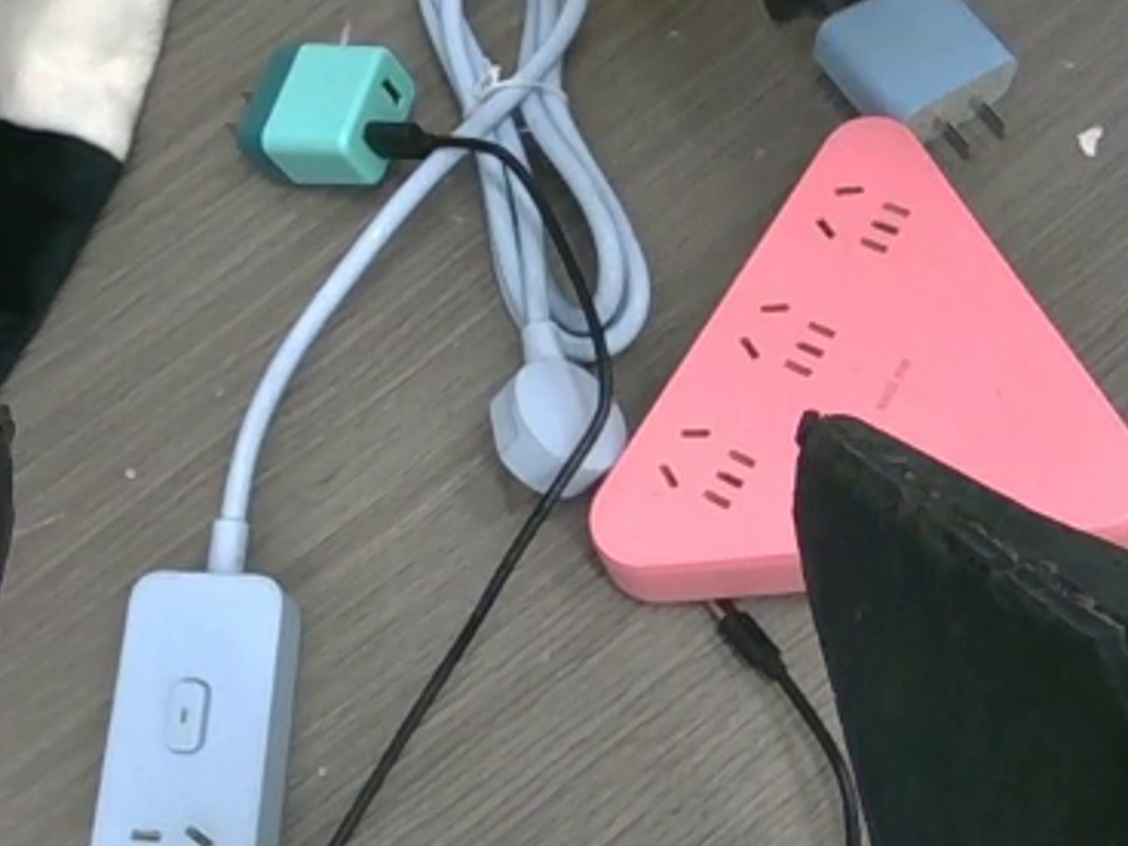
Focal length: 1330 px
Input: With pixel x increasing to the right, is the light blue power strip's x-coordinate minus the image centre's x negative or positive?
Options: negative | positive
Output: negative
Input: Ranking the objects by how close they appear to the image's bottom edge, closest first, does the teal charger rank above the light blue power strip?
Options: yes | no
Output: no
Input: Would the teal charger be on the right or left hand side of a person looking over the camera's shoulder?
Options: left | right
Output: left
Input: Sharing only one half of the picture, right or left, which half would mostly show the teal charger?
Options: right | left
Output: left
